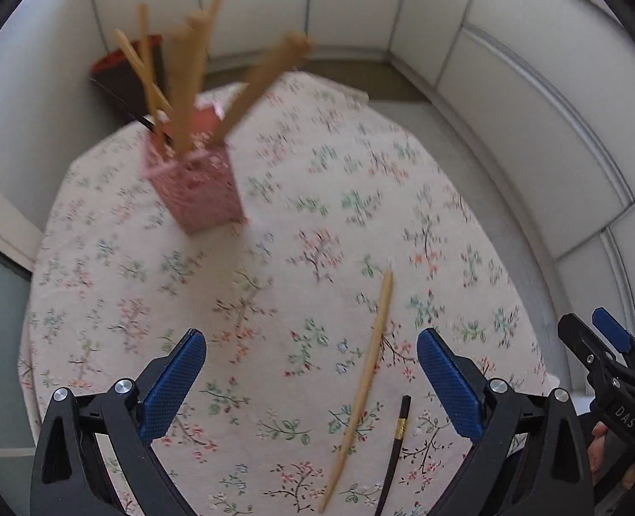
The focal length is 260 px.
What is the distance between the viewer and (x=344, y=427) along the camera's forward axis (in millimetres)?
186

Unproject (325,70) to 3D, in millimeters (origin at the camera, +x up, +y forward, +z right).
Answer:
(786, 887, 37)

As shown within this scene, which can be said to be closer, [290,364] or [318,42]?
[290,364]

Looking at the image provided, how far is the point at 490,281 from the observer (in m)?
0.254

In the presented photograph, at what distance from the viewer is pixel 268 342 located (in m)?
0.212

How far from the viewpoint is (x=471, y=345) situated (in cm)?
22.3

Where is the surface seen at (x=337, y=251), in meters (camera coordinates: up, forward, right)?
(0.007, 0.253, 0.019)

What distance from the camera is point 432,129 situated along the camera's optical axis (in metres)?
0.779

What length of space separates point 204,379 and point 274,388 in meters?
0.062

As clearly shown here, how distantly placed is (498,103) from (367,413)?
84.3 cm

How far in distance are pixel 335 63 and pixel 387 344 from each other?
46.68 inches

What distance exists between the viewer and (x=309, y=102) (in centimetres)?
34.8

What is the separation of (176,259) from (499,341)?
1.158 feet

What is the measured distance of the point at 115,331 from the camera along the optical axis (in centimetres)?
19.6

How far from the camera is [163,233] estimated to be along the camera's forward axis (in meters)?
0.245

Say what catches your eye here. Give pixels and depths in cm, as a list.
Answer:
- table (102, 279): 21.5 cm
- pale wooden chopstick (362, 389): 19.9 cm
- dark chopstick (393, 461): 17.0 cm
- pink perforated holder (199, 191): 20.2 cm

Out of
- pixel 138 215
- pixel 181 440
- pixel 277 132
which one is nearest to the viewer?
pixel 181 440
